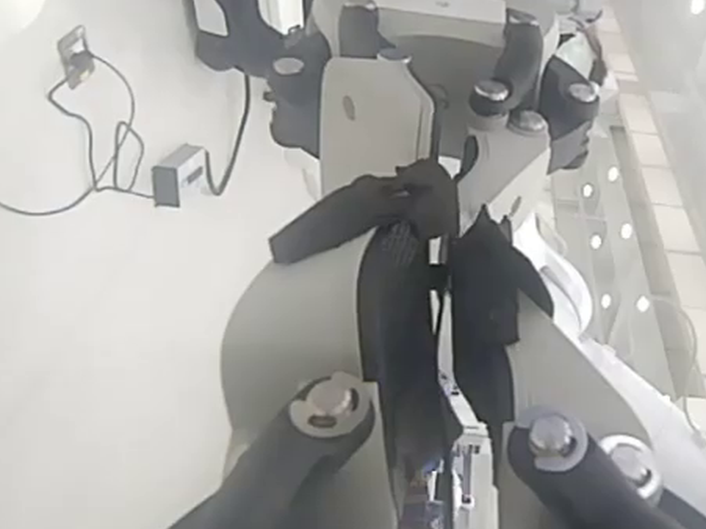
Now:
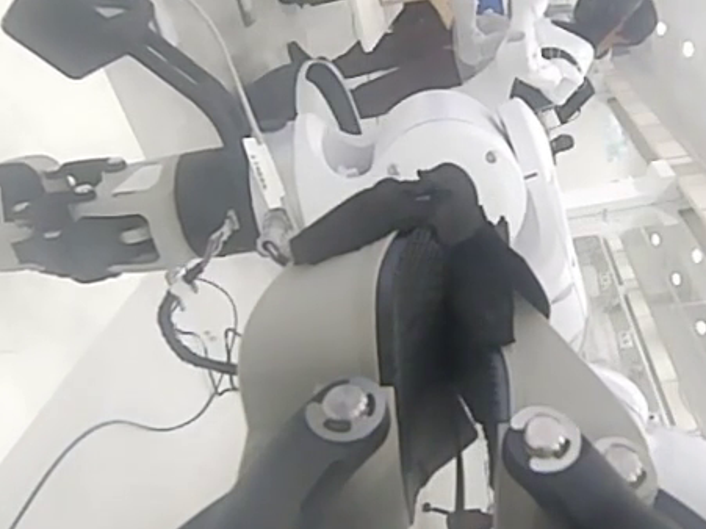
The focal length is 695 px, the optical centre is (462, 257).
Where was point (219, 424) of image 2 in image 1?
[99, 225]
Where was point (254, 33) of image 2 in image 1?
out of view
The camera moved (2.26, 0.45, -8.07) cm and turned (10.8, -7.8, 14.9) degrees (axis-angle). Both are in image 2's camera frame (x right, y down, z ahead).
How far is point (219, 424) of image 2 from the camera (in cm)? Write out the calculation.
Match in image 1: (99, 225)
Lens distortion: small
Corrected for the turn = (99, 225) rotated by (-10.8, 7.8, -14.9) degrees = (226, 433)
Disparity in y = 433 - 424 = 9 px, too small to triangulate
Depth ≈ 202.5 cm
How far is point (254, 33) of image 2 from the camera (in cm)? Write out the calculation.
Match in image 1: out of view, so can't triangulate
Depth ≈ 266.1 cm
